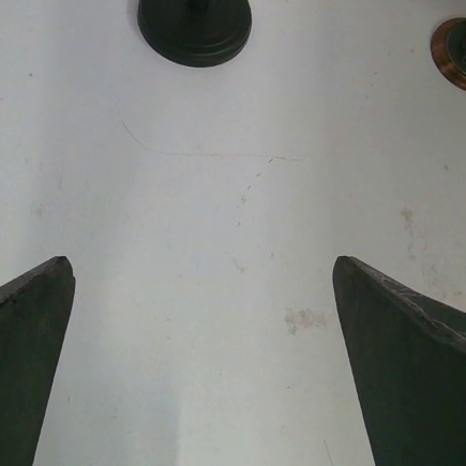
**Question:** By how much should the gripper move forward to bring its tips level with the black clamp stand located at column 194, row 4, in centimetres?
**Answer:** 35 cm from the fingertips.

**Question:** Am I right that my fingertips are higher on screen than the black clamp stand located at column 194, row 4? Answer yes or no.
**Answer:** No.

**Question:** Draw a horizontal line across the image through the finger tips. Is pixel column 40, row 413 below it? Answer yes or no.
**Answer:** Yes.

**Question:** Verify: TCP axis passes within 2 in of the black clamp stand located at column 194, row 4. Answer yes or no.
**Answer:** No.

